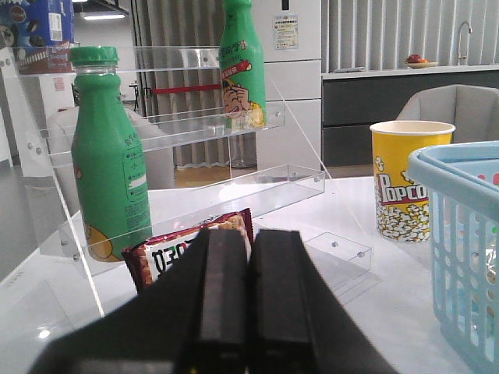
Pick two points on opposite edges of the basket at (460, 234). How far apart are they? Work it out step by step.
Physical size ≈ 20.3 cm
Opposite edges: (452, 144), (452, 347)
Size in the image = 347 − 144 = 203 px
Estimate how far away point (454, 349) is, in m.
0.378
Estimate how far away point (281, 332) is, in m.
0.068
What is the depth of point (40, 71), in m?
0.442
